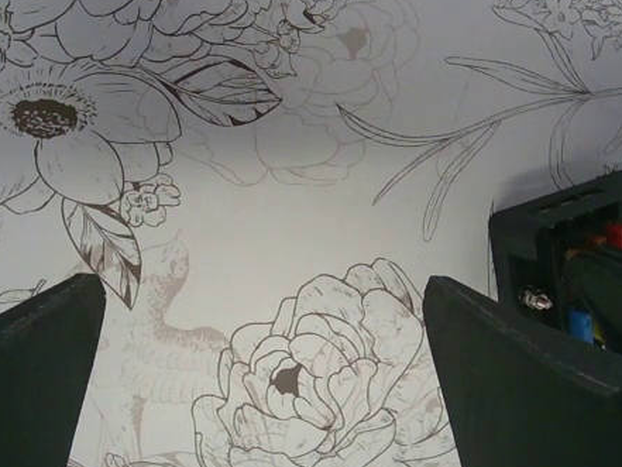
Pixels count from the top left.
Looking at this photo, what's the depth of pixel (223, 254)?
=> 0.235 m
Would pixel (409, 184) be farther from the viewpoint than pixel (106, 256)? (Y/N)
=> Y
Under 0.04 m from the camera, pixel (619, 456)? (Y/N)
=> N
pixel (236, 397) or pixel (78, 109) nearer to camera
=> Pixel (78, 109)
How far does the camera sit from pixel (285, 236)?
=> 0.243 m
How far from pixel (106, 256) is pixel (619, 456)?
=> 0.191 m
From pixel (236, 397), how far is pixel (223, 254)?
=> 0.067 m
